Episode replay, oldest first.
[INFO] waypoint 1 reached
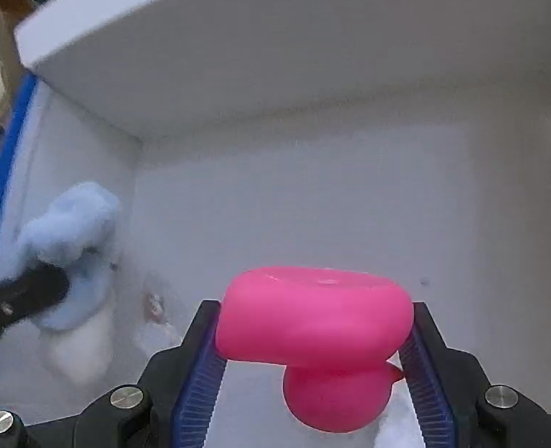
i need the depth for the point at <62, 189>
Maybe 28.5 centimetres.
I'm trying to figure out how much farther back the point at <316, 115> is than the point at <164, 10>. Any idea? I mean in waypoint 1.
7.5 centimetres, approximately.
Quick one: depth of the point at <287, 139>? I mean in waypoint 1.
Looks like 28.5 centimetres.
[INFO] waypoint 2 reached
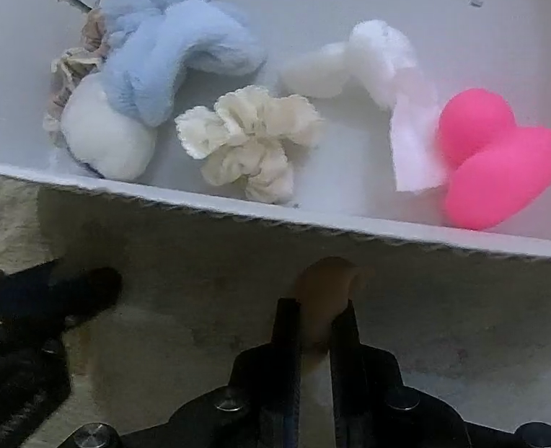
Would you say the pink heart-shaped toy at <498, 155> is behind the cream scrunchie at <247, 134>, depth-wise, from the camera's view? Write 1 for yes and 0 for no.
0
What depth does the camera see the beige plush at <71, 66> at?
Looks like 19.4 centimetres.
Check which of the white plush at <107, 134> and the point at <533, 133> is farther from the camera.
The white plush at <107, 134> is further away.
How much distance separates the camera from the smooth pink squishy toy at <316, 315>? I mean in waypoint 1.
Somewhere near 9.4 centimetres.
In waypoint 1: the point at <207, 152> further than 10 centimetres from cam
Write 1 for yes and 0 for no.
1
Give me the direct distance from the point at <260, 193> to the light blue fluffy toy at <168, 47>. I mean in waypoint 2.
Estimated: 6.7 centimetres.
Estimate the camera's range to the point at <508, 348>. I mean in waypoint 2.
I'd estimate 13.9 centimetres.
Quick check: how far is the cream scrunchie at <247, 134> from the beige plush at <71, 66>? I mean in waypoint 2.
It's about 11.1 centimetres.
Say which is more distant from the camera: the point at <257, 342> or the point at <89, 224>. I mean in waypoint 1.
Farther: the point at <89, 224>
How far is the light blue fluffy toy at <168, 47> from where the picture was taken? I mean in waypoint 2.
About 15.2 centimetres from the camera.
